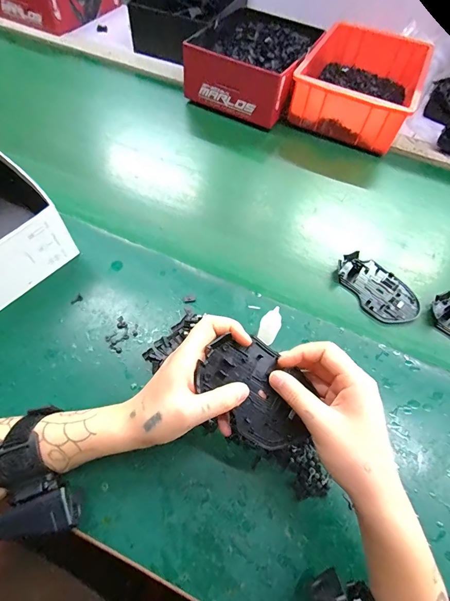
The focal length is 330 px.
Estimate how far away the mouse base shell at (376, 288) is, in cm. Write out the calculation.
Edges: (340, 260), (411, 321)
Physical span ≈ 12.7 cm
Apparent span = √((411 - 340)² + (321 - 260)²) = 94 px
Depth = focal length × physical span / apparent span = 330 × 12.7 / 94 = 44.6 cm
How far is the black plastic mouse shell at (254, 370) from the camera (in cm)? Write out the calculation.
Edges: (224, 334), (271, 451)
Physical span ≈ 11.2 cm
Apparent span = √((271 - 224)² + (451 - 334)²) = 126 px
Depth = focal length × physical span / apparent span = 330 × 11.2 / 126 = 29.3 cm
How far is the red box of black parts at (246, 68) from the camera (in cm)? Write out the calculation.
Edges: (182, 42), (291, 84)
Physical span ≈ 22.6 cm
Apparent span = √((291 - 182)² + (84 - 42)²) = 117 px
Depth = focal length × physical span / apparent span = 330 × 22.6 / 117 = 63.7 cm
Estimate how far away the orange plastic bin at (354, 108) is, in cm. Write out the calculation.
Edges: (296, 69), (417, 105)
Physical span ≈ 24.6 cm
Apparent span = √((417 - 296)² + (105 - 69)²) = 126 px
Depth = focal length × physical span / apparent span = 330 × 24.6 / 126 = 64.4 cm
